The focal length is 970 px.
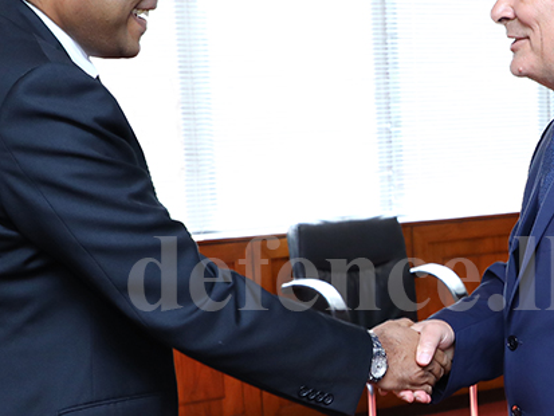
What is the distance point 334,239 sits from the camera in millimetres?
4411

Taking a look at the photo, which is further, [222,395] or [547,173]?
[222,395]

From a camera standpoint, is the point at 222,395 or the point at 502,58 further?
the point at 502,58

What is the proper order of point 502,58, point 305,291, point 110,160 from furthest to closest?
point 502,58
point 305,291
point 110,160

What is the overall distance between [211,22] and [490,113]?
5.65 ft

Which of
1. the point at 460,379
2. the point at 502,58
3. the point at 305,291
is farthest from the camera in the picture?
the point at 502,58

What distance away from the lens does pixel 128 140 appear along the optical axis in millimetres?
1433

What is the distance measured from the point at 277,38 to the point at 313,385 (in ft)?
11.8

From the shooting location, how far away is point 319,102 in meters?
5.13

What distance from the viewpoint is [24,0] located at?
1.48 meters

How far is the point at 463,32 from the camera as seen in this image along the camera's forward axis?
17.8ft

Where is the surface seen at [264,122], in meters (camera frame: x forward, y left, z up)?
(5.00, 0.06, 0.44)

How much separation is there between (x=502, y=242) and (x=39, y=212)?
4215 mm

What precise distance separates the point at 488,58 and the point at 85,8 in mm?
4291

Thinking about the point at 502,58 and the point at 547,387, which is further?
the point at 502,58

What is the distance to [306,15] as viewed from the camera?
506 cm

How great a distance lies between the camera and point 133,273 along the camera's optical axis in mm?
1380

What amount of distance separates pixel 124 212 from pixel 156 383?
26 cm

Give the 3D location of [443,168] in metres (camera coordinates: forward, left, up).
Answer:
(5.41, -0.94, 0.22)

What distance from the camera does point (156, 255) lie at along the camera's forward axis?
4.64 feet

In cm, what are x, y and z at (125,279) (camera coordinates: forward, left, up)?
(138, 21, -10)

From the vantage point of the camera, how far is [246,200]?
4985mm

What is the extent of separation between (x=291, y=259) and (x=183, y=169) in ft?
2.66
